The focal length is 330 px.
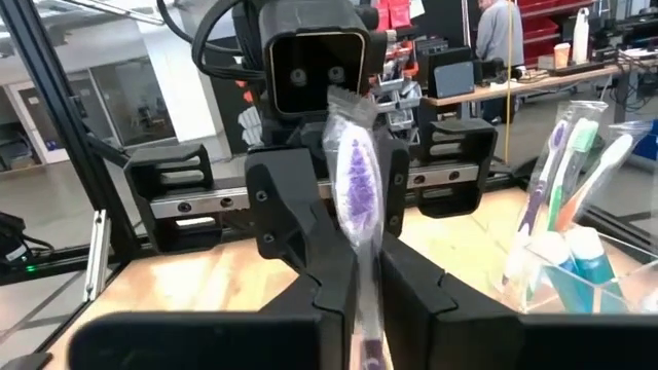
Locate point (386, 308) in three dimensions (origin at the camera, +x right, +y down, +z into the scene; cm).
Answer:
(1.5, 3.3, 9.0)

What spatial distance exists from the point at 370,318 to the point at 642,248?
438 millimetres

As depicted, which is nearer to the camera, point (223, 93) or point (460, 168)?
point (460, 168)

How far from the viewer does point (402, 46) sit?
203.4 centimetres

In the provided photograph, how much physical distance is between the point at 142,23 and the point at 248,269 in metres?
4.545

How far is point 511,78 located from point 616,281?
2356 mm

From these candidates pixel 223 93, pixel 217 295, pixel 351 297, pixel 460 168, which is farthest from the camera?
pixel 223 93

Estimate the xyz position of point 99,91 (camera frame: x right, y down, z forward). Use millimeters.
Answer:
(-2852, -1170, 4057)

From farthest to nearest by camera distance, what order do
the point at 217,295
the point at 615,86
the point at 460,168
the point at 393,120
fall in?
the point at 615,86 → the point at 393,120 → the point at 217,295 → the point at 460,168

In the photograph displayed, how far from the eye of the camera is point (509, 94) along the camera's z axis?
1.990m

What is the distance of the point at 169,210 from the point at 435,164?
13.8 centimetres

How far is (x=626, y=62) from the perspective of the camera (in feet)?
6.859

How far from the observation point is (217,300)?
451 mm

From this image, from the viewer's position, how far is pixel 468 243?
46.4 centimetres

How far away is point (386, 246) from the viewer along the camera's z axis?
3.61 inches

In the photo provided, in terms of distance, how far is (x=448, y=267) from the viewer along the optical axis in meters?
0.422

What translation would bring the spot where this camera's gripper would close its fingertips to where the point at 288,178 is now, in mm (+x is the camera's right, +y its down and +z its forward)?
(-29, -22, 33)

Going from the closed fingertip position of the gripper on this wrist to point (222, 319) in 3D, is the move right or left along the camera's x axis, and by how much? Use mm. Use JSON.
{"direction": "left", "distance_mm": 22}

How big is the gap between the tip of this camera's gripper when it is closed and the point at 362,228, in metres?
0.015

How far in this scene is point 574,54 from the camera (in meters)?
2.429

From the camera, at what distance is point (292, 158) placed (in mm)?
146

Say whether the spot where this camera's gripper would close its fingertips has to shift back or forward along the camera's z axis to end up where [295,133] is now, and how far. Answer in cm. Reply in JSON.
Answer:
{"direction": "forward", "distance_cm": 6.2}

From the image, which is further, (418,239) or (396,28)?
(396,28)

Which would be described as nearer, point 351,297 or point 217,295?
point 351,297

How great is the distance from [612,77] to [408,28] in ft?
5.369

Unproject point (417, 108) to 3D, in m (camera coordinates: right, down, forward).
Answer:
(0.567, -0.511, 2.159)

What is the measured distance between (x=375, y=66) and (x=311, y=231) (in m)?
0.092
